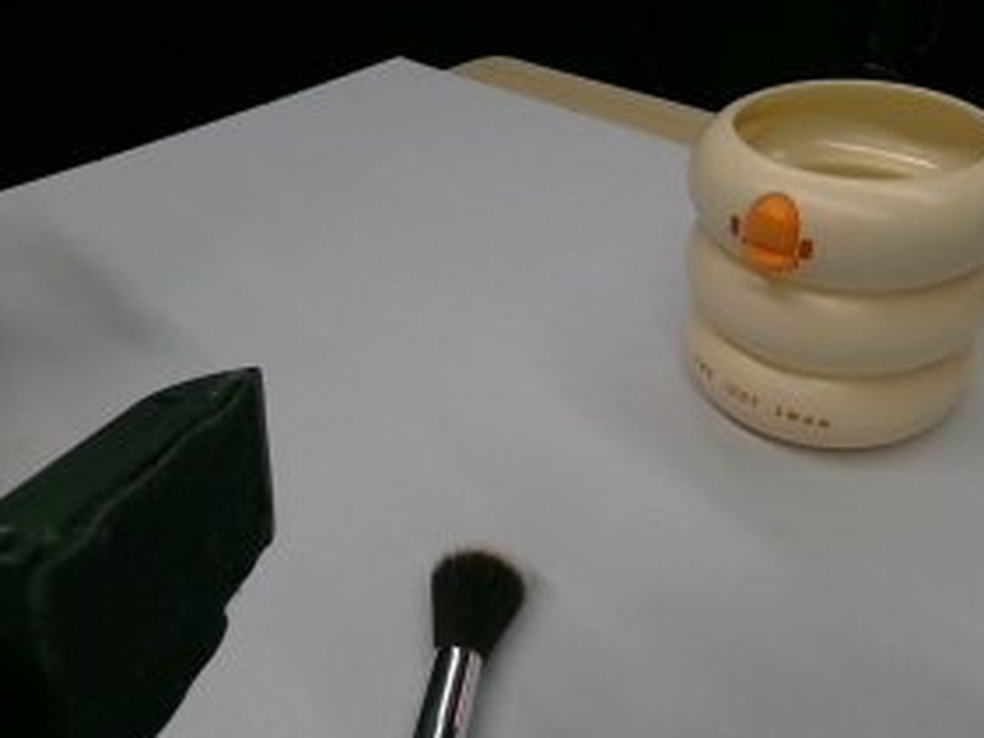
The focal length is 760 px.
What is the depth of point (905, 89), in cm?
26.1
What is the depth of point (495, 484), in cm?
26.0
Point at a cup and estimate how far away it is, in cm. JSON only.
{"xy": [852, 257], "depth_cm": 21.0}
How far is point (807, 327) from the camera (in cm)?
22.7
